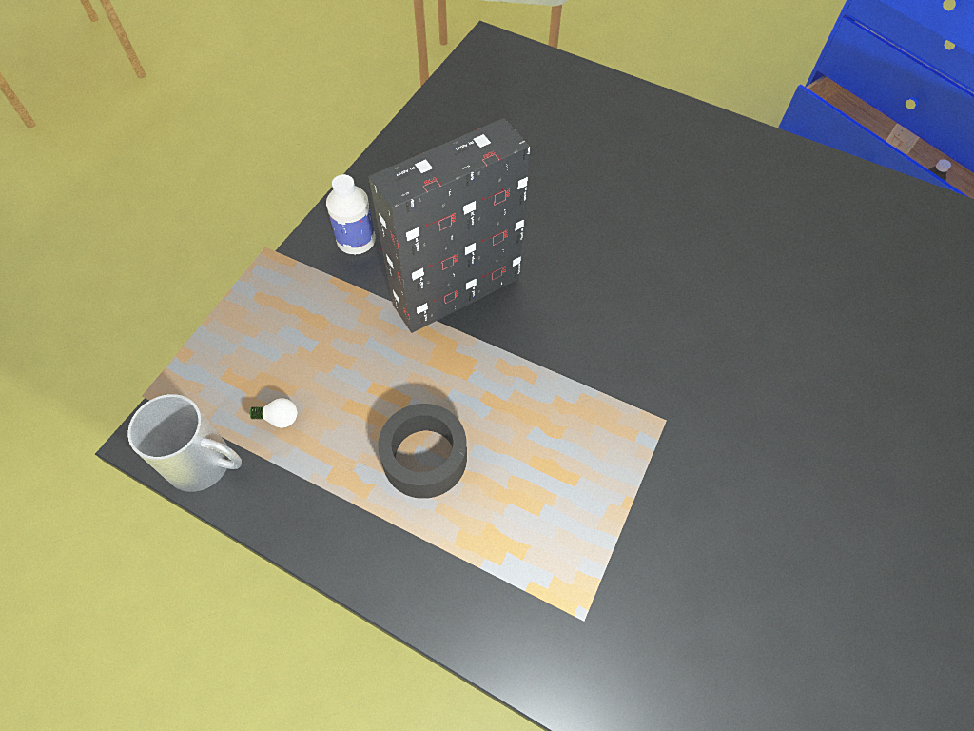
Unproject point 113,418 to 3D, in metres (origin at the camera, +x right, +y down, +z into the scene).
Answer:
(-0.932, 0.132, 1.767)

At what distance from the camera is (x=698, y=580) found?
0.842 m

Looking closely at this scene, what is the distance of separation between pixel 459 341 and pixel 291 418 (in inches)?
9.95

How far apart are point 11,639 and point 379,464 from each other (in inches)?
45.62

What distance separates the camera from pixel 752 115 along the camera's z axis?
2.321m

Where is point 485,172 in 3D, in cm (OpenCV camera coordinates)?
(-0.2, -22.3, 81.9)

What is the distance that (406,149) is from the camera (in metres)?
1.183

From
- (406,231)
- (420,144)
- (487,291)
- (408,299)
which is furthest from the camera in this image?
(420,144)

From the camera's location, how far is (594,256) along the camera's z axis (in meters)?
1.078

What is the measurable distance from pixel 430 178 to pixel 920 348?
73.2cm

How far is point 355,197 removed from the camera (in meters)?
0.997

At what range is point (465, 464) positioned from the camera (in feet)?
2.941

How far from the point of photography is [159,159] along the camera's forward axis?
219.9 centimetres

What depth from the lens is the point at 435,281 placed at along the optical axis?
936 mm

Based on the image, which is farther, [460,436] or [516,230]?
[516,230]

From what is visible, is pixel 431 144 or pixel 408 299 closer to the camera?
pixel 408 299

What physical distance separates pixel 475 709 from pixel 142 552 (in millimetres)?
823
